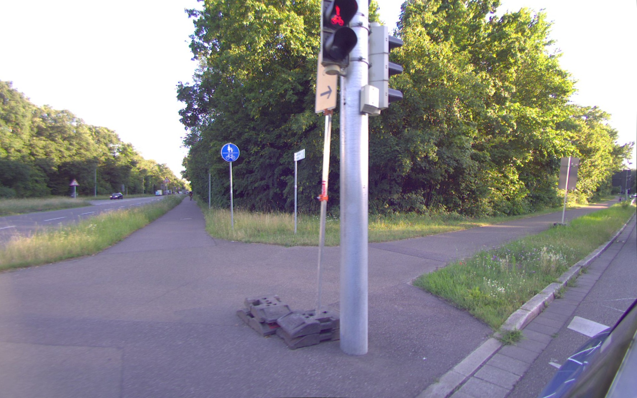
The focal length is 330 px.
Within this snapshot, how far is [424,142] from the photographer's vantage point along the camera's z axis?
1380 cm

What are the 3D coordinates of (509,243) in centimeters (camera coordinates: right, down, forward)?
(529, 127, 893)

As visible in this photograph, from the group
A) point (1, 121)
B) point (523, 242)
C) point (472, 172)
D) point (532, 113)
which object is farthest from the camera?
point (1, 121)

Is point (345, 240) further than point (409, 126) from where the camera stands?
No

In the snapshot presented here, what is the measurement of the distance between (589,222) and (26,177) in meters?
76.1

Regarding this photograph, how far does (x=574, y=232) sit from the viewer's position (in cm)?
1119

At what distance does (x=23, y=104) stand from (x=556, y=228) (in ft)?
261

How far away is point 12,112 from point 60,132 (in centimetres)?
1449

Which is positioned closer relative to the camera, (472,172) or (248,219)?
(248,219)

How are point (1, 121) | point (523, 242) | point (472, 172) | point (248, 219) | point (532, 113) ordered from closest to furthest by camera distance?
point (523, 242) → point (248, 219) → point (472, 172) → point (532, 113) → point (1, 121)

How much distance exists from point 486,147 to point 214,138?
16.8 meters

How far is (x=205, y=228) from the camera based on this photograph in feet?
38.4

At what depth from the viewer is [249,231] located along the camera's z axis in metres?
10.2

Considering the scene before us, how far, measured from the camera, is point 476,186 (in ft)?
58.3

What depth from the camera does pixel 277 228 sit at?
426 inches

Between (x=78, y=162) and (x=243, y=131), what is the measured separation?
68208 millimetres

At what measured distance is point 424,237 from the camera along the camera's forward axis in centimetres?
1059

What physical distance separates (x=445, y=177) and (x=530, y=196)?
1228 cm

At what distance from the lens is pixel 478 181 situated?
18.0m

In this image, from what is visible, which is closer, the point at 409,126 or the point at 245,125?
the point at 409,126

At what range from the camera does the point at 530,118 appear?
1962 centimetres

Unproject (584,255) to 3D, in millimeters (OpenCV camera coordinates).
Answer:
(6396, 1368, 7805)

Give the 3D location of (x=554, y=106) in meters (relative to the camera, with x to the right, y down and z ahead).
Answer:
(14.63, -5.18, 20.05)
